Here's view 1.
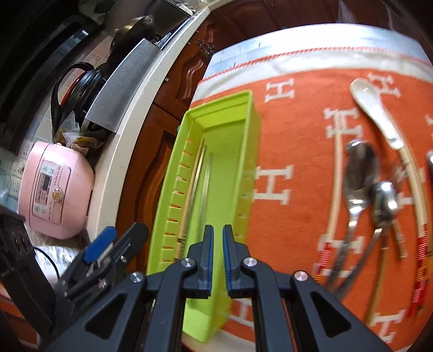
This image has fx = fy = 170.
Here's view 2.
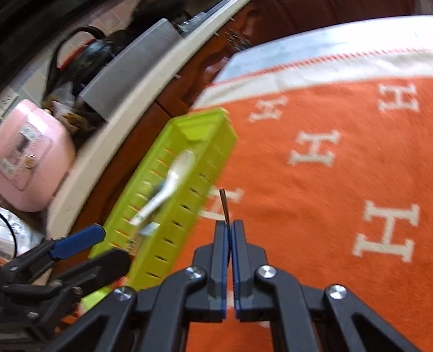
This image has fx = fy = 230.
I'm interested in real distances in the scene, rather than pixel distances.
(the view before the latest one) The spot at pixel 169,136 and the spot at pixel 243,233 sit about 33 cm from each other.
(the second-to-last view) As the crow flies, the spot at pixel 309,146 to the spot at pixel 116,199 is 32 cm.
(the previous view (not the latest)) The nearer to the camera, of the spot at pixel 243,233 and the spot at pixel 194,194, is the spot at pixel 243,233.
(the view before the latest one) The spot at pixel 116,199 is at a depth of 27 cm.
